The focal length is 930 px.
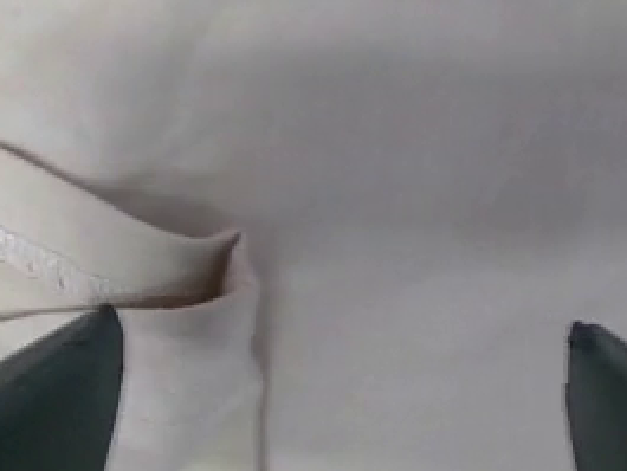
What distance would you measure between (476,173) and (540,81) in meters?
0.022

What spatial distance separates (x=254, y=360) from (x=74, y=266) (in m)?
0.042

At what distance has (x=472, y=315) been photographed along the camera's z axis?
198 millimetres

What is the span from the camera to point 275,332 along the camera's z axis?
19.8 cm

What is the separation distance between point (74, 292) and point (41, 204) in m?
0.020

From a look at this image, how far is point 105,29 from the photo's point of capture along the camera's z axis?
17.1 centimetres

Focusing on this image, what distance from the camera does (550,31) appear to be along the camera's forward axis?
6.83 inches

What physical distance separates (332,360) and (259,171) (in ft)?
0.151

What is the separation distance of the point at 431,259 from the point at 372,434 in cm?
4.5

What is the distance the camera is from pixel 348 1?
170 millimetres

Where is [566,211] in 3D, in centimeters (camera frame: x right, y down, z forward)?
(5.2, -0.5, 18.9)

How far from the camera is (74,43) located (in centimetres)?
17.2

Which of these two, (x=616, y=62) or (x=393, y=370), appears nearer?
(x=616, y=62)

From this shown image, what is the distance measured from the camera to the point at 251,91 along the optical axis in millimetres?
176

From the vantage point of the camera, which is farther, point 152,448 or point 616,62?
point 152,448

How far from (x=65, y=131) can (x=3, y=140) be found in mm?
12

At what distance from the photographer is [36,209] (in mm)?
184

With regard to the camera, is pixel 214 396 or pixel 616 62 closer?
pixel 616 62

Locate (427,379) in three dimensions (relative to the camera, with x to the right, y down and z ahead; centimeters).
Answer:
(2.5, 3.2, 20.4)

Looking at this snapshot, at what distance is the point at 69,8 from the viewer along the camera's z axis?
16.9cm

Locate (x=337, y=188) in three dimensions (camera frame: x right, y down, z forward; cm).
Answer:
(0.5, -0.9, 18.5)
